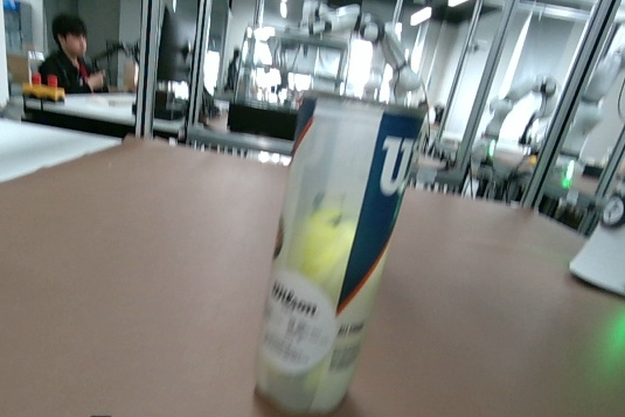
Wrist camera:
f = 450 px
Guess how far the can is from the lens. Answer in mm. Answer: 246 mm or so.
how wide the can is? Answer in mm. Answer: Around 67 mm across.
